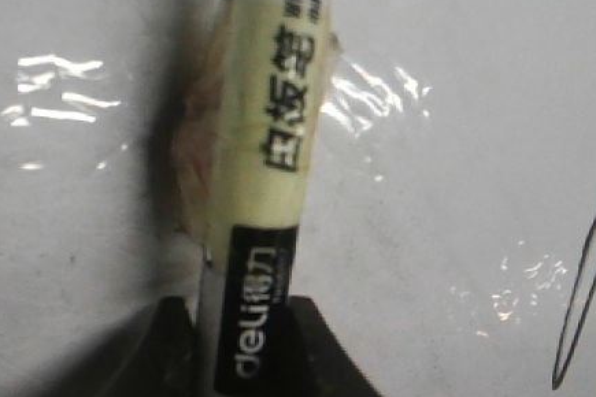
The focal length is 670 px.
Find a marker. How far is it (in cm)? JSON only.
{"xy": [274, 59], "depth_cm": 8.6}
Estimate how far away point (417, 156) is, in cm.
15.2
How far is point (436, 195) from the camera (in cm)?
15.7
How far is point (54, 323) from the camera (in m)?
0.115
